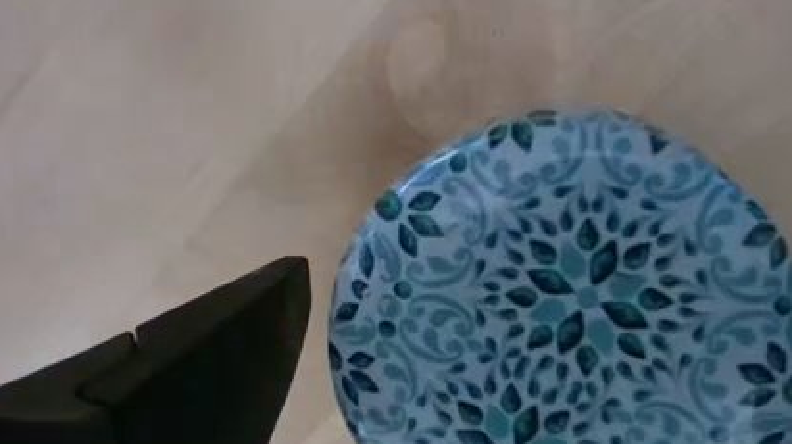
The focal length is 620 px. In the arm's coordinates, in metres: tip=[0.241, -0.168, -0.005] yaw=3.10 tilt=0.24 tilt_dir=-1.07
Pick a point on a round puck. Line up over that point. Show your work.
Round puck: pixel (575, 314)
Spot straight below the gripper: (522, 286)
Error right in the picture ≈ 0.008 m
Error up in the picture ≈ 0.005 m (measured in the arm's xy plane; from this camera angle, the point appears below the landing spot)
Picture right, in the arm's axes = (cos(yaw), sin(yaw)) = (cos(3.10), sin(3.10)) = (-0.999, 0.042)
Picture up, in the arm's axes = (-sin(yaw), cos(yaw)) = (-0.042, -0.999)
Move = error right × picture right + error up × picture up = 0.008 × (-0.999, 0.042) + 0.005 × (-0.042, -0.999) = (-0.008, -0.005) m
Target = tip + move = (0.241, -0.168) + (-0.008, -0.005) = (0.233, -0.173) m
Length of the move = √((-0.008)² + (-0.005)²) = 0.009 m
Already lined up (within 0.02 m)? 0.009 < 0.02, so yes
